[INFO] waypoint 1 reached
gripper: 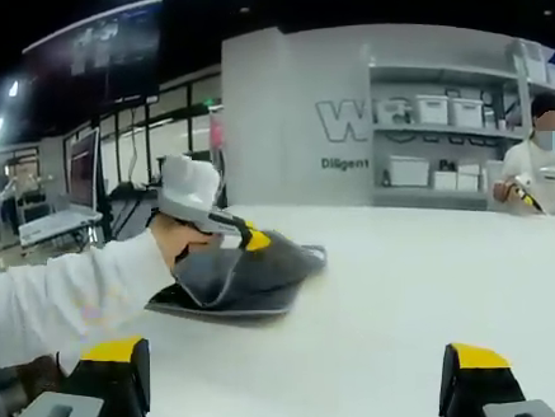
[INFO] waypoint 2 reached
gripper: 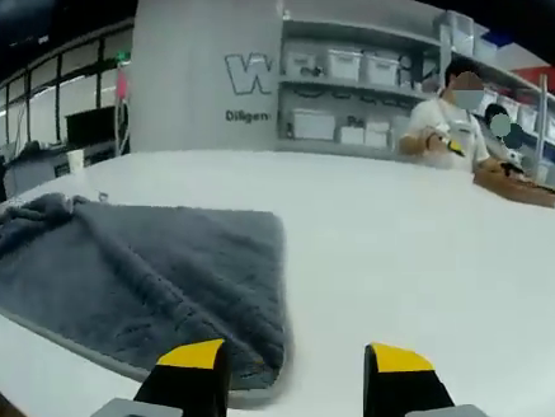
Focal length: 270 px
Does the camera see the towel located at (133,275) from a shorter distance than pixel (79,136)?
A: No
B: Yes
B: Yes
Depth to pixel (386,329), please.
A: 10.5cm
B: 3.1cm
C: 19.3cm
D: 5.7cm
C: 19.3cm
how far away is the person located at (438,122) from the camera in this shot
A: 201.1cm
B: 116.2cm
B: 116.2cm
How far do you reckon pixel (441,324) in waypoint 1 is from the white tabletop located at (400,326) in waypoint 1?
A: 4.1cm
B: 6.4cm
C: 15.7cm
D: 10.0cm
B: 6.4cm
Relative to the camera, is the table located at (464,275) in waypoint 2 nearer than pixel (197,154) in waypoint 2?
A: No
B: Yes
B: Yes
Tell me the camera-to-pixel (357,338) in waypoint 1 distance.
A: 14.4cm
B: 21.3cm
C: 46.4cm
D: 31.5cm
D: 31.5cm
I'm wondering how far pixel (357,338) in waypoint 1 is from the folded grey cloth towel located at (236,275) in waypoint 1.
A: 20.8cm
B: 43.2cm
A: 20.8cm
